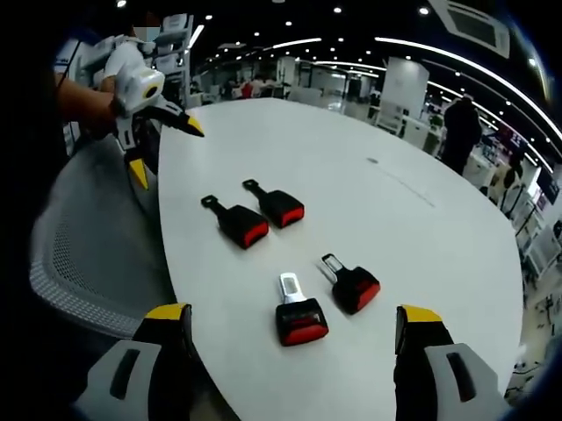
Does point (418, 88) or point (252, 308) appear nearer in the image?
point (252, 308)

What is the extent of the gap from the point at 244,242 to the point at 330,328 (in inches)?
6.58

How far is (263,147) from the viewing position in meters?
0.567

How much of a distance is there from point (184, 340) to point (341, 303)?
200 millimetres

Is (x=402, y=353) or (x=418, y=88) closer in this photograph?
(x=402, y=353)

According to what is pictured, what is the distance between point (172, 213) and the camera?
0.320 meters

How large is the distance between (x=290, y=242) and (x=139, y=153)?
0.930 feet

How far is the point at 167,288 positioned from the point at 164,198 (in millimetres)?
224

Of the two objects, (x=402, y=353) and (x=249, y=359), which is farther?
(x=249, y=359)

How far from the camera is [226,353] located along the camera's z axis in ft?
0.533

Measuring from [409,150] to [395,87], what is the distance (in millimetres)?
3855

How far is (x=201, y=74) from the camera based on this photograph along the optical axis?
11.713 ft

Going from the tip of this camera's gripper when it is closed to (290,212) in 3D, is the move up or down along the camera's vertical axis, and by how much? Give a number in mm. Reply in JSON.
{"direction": "up", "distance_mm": 71}

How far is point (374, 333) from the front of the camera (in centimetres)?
18.6

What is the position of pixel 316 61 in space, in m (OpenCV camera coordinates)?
(0.882, -4.608, 4.002)

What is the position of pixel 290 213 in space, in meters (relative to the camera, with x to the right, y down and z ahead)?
(0.006, -0.007, 0.306)

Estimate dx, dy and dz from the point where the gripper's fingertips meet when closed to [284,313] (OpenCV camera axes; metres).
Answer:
(-0.007, 0.042, 0.058)

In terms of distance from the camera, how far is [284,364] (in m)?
0.159

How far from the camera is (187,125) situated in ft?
0.852

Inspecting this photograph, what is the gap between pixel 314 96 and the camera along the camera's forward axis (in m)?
1.354

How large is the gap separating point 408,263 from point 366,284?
0.411 feet

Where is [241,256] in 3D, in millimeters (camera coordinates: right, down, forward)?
(-67, 57, 265)

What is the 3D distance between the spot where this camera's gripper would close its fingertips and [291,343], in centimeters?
8.8

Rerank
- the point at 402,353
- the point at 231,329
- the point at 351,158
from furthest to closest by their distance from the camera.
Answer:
the point at 351,158 → the point at 231,329 → the point at 402,353

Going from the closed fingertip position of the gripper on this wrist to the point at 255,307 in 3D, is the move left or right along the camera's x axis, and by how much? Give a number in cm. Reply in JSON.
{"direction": "left", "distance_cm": 4.3}

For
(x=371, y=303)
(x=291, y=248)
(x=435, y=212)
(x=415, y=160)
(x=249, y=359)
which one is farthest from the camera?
(x=415, y=160)

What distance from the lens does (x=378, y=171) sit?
0.513m
